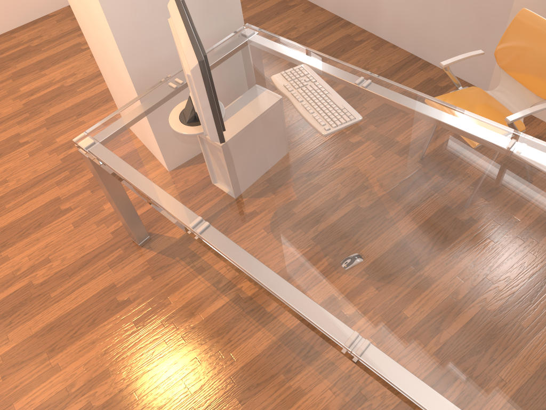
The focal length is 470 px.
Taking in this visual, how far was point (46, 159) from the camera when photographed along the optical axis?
3.12 m

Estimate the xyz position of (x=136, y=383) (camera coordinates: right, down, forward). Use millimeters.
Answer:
(-605, 790, 2100)

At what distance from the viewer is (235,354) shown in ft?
7.00

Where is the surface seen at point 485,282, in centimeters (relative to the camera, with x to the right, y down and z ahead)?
(63, 23, 140)

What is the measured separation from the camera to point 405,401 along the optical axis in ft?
4.11

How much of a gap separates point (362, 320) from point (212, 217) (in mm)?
637

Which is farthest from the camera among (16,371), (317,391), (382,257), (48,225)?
(48,225)

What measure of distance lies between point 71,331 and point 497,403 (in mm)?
1906

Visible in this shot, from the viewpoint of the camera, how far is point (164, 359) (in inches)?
84.8

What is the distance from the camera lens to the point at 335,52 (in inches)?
139

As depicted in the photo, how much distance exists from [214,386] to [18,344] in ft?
3.32

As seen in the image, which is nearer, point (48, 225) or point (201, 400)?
point (201, 400)

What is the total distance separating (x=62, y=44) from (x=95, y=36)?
1.85m

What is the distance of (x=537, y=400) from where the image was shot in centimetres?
119

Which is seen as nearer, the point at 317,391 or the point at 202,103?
the point at 202,103

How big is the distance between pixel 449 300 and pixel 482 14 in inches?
82.8

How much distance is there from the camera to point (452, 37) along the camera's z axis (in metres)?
3.04

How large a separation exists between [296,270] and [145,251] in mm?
1296

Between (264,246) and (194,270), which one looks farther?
(194,270)

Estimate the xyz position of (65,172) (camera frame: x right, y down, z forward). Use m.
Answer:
(-1.33, -0.21, 3.02)

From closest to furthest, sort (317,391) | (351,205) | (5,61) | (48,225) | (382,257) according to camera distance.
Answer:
1. (382,257)
2. (351,205)
3. (317,391)
4. (48,225)
5. (5,61)

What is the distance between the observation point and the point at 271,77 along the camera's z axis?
6.98 feet

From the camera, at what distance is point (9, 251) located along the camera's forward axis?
266cm
